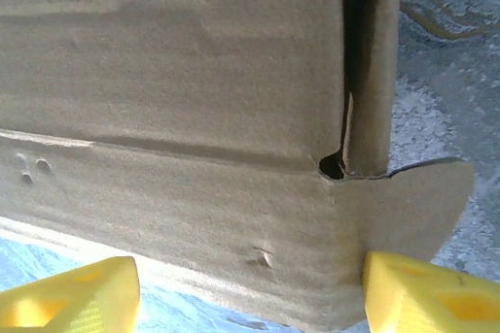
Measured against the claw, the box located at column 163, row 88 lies left.
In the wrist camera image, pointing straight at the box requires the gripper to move up.
